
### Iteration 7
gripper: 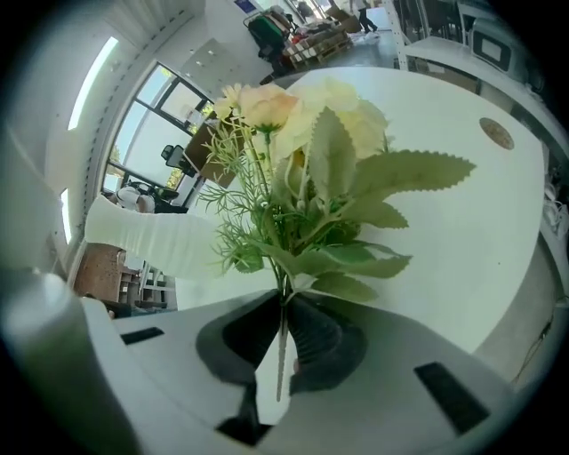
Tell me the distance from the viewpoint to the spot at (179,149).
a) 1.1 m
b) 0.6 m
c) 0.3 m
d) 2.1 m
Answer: d) 2.1 m
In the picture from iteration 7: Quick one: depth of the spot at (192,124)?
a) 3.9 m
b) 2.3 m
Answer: b) 2.3 m

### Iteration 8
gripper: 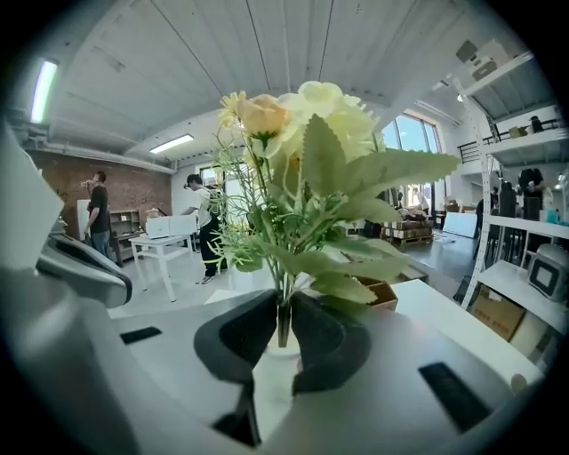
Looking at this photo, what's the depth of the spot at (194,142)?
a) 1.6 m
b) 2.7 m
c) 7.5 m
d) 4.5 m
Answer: b) 2.7 m
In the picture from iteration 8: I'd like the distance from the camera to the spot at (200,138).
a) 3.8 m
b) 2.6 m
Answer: b) 2.6 m
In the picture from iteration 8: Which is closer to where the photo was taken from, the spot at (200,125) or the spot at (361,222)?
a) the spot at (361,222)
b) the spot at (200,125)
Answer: b) the spot at (200,125)
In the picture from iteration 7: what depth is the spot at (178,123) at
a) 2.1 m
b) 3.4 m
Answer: a) 2.1 m
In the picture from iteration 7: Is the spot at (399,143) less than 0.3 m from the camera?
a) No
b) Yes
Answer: b) Yes
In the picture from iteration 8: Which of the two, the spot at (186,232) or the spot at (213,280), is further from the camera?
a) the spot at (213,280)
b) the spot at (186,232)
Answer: a) the spot at (213,280)
